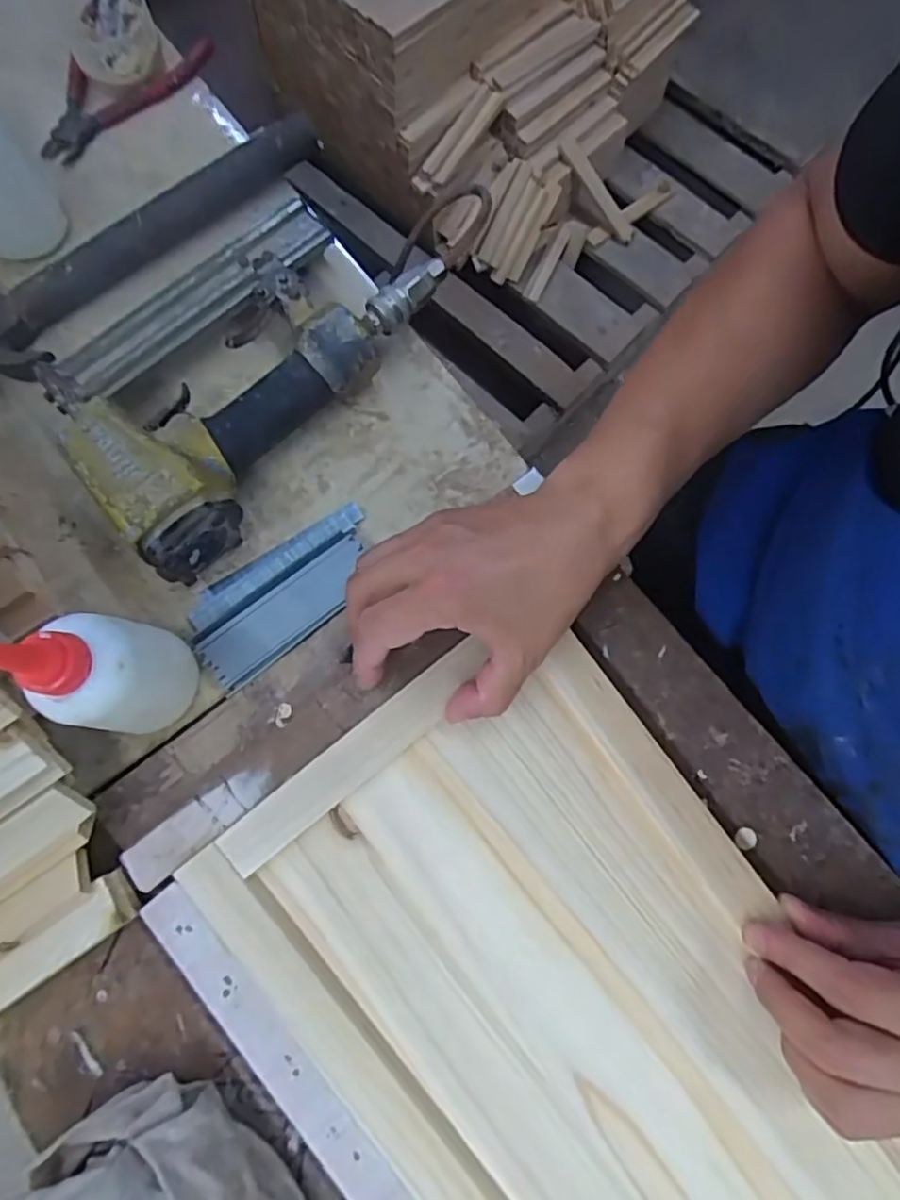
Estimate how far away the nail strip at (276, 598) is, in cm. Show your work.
Opposite edges: (193, 644), (364, 518)
True size ≈ 13.2 cm
Apparent size = √((364 - 193)² + (644 - 518)²) = 212 px
Focal length ≈ 660 px
Distance from the camera = focal length · true size / apparent size = 660 · 13.2 / 212 = 41.1 cm
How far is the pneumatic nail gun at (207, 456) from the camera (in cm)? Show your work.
Opposite edges: (40, 381), (448, 269)
True size ≈ 27.2 cm
Apparent size = √((448 - 40)² + (381 - 269)²) = 423 px
Distance from the camera = focal length · true size / apparent size = 660 · 27.2 / 423 = 42.4 cm
